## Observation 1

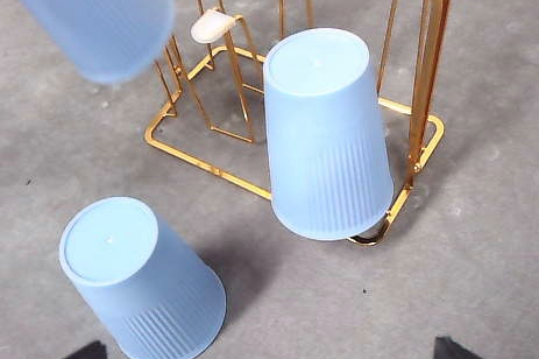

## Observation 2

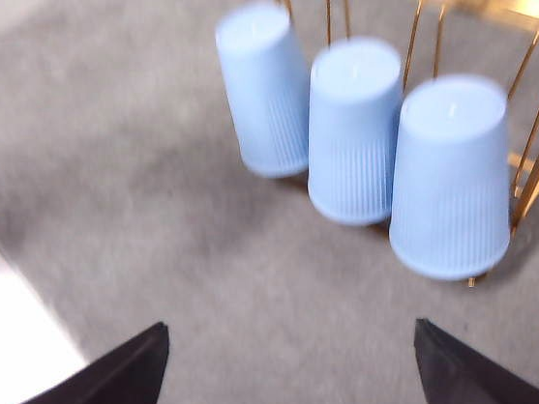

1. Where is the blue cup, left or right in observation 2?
right
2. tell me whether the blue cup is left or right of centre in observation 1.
left
